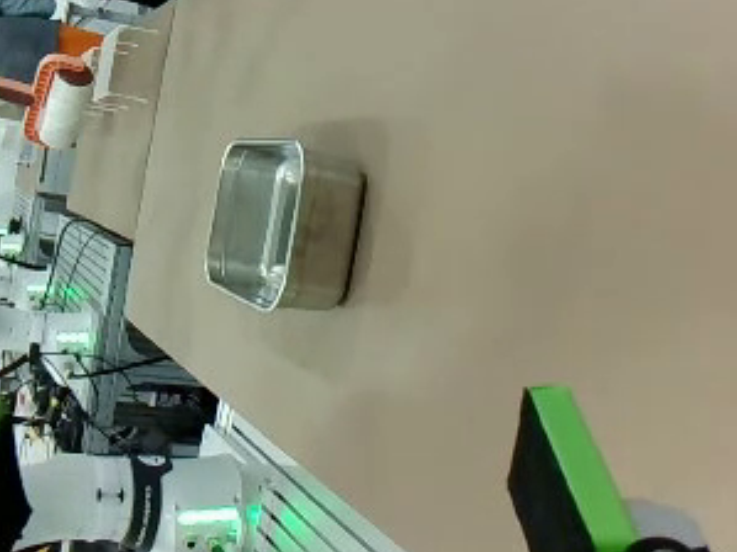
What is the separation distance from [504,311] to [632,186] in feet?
0.36

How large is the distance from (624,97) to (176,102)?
82.7 centimetres

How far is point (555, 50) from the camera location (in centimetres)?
47.5

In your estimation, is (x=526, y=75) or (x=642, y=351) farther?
(x=526, y=75)

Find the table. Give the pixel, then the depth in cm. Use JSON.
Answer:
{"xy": [644, 23], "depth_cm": 41.6}

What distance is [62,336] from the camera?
2.19 metres

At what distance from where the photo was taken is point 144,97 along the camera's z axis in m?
2.07

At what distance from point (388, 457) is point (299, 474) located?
45.4 cm

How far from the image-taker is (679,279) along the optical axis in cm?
38.1

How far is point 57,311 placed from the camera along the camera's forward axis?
2279 millimetres

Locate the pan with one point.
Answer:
(284,225)

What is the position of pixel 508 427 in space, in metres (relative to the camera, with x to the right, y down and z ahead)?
(0.076, 0.082, 0.472)

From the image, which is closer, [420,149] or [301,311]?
[420,149]

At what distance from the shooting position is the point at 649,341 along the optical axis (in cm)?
39.3

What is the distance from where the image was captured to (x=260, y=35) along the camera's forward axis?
89.5cm

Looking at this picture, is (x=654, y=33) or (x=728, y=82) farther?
(x=654, y=33)

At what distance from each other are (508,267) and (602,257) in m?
0.08

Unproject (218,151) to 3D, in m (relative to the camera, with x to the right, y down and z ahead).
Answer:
(-0.164, -0.136, 0.962)

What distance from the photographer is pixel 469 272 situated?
52.5cm
